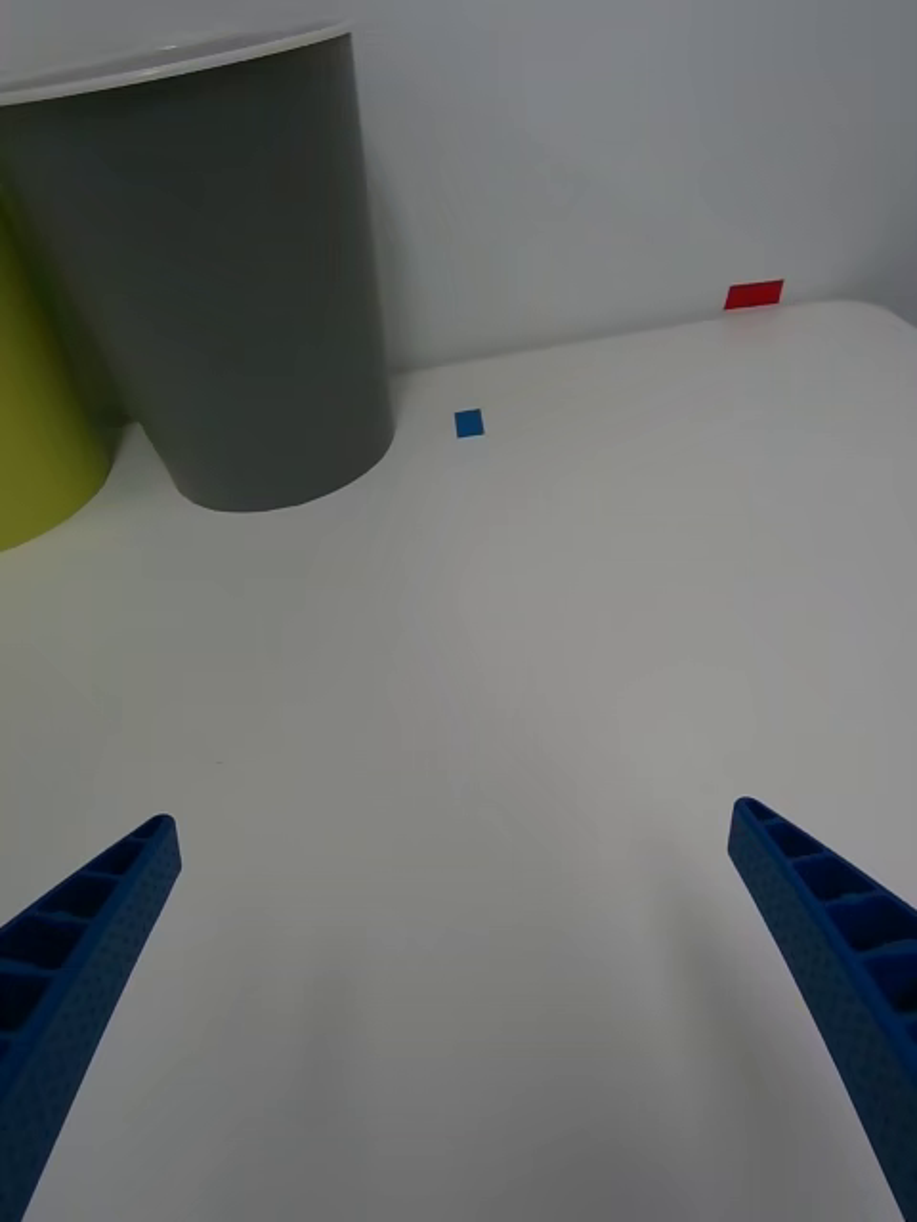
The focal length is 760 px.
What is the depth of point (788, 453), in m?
0.43
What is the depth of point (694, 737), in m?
0.30
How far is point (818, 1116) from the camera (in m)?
0.20
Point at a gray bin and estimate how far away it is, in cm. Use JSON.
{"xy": [220, 268], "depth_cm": 39.0}
